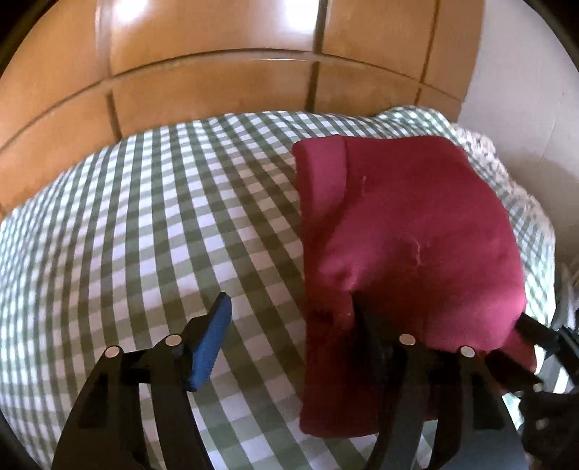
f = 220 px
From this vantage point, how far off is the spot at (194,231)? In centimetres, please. Around 17.7 cm
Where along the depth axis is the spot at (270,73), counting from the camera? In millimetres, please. Around 331 mm
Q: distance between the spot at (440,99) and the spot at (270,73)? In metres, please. Around 0.647 m
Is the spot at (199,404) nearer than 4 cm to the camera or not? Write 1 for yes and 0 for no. 0
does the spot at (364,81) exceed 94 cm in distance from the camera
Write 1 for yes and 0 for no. 0
